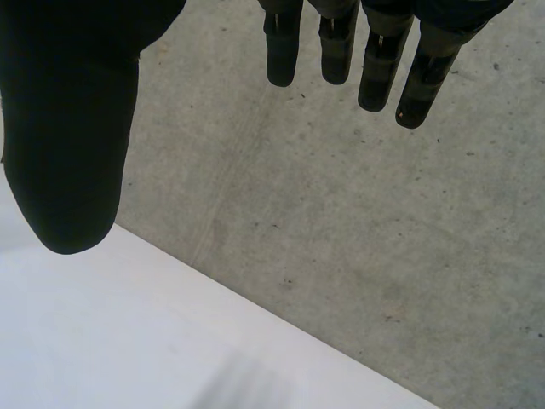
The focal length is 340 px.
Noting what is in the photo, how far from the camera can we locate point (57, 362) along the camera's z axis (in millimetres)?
389

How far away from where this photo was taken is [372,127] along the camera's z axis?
0.629m

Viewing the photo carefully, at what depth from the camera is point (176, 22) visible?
28.12 inches

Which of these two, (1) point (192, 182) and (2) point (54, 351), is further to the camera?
(1) point (192, 182)

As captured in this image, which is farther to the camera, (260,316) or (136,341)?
(260,316)

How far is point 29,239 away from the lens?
58.0cm

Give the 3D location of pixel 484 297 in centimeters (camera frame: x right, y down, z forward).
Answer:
(38.7, 17.3, 59.9)

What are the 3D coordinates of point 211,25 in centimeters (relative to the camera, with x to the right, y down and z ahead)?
(-12.0, -36.7, 69.4)

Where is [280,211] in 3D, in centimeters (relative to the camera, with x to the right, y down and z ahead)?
(2.3, 2.0, 68.4)

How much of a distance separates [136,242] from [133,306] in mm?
227

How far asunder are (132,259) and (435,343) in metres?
0.604

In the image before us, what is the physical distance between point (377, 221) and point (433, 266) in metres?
0.128

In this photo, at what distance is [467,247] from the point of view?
1.971ft

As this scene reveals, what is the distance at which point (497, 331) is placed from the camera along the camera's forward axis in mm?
596

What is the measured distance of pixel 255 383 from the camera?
0.487m

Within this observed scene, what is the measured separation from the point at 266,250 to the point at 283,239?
0.135ft

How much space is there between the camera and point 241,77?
0.686m

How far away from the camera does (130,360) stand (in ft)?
1.427

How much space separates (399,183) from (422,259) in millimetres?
147

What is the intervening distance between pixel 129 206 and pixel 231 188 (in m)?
0.253
